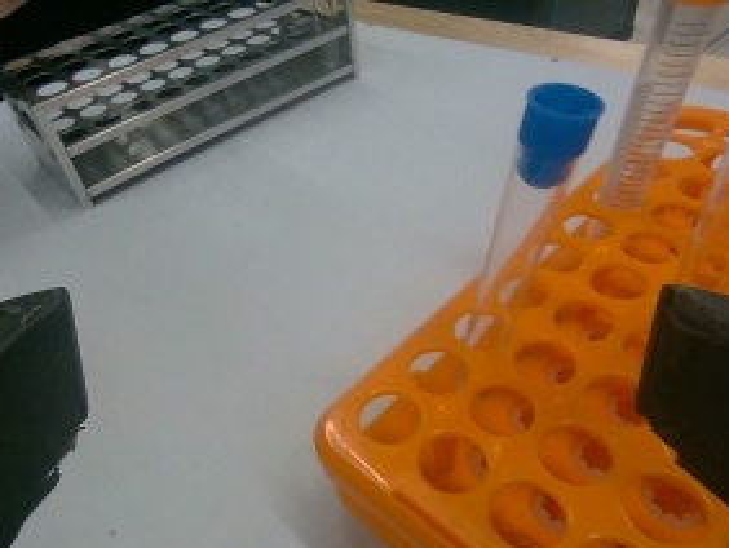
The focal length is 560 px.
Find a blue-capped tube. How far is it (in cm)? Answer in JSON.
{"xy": [564, 109], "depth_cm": 12.5}
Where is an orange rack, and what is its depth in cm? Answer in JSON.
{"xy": [500, 466], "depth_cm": 14.7}
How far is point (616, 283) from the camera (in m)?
0.19
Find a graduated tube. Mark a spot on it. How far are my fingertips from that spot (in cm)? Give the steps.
Where the fingertips would meet: pixel (364, 342), depth: about 11.2 cm
Graduated tube: pixel (616, 195), depth: about 21.2 cm
Forward = object depth - fingertip depth = 21.2 - 11.2 = 10.0 cm
Right of the fingertips: about 10.4 cm
Down from the fingertips: about -5.0 cm
Total distance = sqrt(forward^2 + right^2 + down^2) = sqrt(10.0^2 + 10.4^2 + (-5.0)^2) = 15.3 cm
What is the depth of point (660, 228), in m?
0.20
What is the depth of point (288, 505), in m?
0.20
